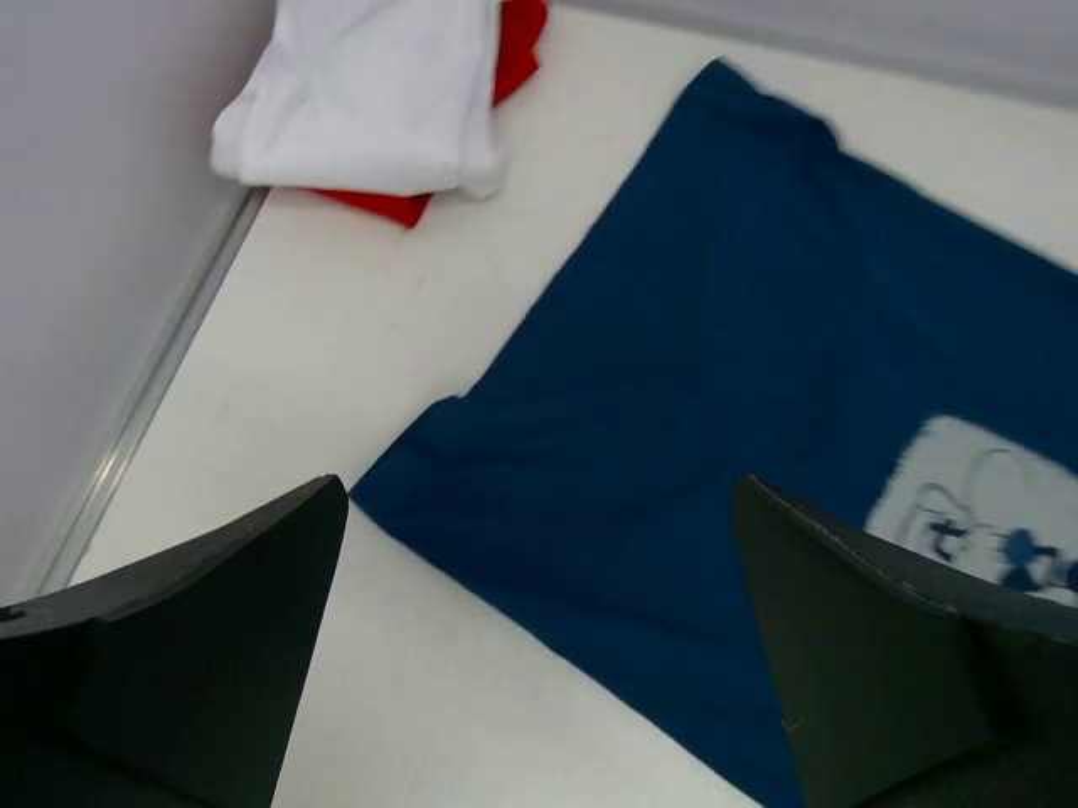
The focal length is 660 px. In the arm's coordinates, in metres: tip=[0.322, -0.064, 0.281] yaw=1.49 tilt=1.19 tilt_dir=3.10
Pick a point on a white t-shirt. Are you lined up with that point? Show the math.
White t-shirt: pixel (361, 93)
Where the gripper would land if it went straight down: (570, 567)
Gap right in the picture ≈ -0.129 m
Gap up in the picture ≈ 0.308 m
Picture right, in the arm's axes = (cos(yaw), sin(yaw)) = (cos(1.49), sin(1.49)) = (0.081, 0.997)
Picture up, in the arm's axes = (-sin(yaw), cos(yaw)) = (-0.997, 0.081)
Move = gap right × picture right + gap up × picture up = -0.129 × (0.081, 0.997) + 0.308 × (-0.997, 0.081) = (-0.318, -0.104) m
Goal = tip + move = (0.322, -0.064) + (-0.318, -0.104) = (0.004, -0.168) m
Length of the move = √((-0.318)² + (-0.104)²) = 0.335 m
Lined up (within 0.02 m)? 0.335 ≥ 0.02, so no
